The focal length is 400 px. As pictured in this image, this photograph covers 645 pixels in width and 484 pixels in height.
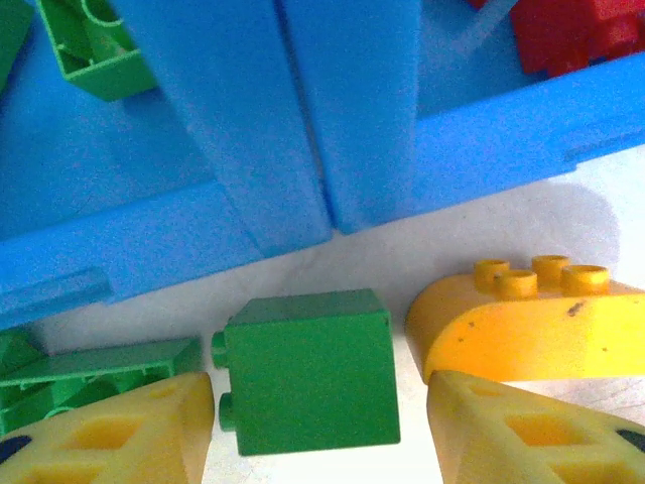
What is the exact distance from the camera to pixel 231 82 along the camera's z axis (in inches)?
1.37

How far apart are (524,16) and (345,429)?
11.6 cm

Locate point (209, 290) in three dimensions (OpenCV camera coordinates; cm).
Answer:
(-3.3, 1.5, 12.1)

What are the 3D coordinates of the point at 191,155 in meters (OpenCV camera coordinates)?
(-0.037, -0.026, 0.116)

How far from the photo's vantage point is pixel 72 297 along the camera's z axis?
71mm

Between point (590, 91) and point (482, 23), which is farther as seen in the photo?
point (482, 23)

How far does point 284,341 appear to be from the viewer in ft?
0.298

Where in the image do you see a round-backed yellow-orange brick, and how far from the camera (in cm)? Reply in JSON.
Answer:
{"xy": [524, 323], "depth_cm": 9.0}

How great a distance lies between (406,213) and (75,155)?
0.343 feet

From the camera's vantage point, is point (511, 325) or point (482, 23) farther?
point (482, 23)

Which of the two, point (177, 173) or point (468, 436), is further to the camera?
point (177, 173)

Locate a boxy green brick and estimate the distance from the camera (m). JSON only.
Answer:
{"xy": [307, 368], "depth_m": 0.091}

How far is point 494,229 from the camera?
11.9 centimetres

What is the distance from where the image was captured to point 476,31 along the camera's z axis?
11.3cm

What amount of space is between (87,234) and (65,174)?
0.068 meters

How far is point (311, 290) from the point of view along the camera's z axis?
121 mm

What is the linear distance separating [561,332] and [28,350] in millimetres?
144

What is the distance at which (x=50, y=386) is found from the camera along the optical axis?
0.364ft

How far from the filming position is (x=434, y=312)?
0.339 feet
